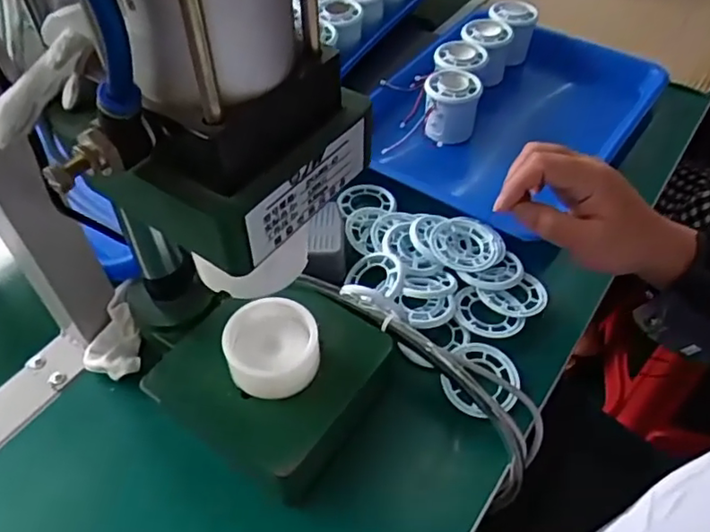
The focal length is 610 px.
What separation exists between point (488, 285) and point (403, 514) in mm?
192

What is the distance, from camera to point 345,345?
431mm

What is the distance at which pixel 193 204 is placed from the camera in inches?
9.04

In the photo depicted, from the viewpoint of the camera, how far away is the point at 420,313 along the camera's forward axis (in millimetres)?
479

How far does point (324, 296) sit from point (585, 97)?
495 millimetres

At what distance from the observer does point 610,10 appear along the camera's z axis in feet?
3.086

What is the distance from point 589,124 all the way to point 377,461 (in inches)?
20.84

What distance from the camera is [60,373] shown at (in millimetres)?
460

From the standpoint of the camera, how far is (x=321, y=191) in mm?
265

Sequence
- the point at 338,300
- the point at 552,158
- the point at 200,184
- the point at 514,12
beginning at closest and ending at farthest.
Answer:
the point at 200,184 → the point at 552,158 → the point at 338,300 → the point at 514,12

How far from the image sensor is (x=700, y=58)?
96.9 centimetres

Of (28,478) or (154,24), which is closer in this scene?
(154,24)

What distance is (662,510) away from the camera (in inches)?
11.99

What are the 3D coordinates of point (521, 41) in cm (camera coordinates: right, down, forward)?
(20.1, -27.2, 73.2)

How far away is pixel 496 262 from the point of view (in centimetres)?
52.1

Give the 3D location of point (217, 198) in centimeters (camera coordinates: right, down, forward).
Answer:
(-5.2, -2.6, 23.1)

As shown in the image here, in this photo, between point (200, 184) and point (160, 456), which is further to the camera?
point (160, 456)

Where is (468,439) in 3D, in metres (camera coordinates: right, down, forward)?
(0.085, 0.130, 0.455)

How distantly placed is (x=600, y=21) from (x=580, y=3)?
0.045 metres

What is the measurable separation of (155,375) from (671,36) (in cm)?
93.3

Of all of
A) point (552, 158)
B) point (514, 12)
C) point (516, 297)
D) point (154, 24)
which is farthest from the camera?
point (514, 12)

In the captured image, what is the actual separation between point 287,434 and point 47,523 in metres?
0.177

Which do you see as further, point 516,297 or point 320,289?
point 516,297
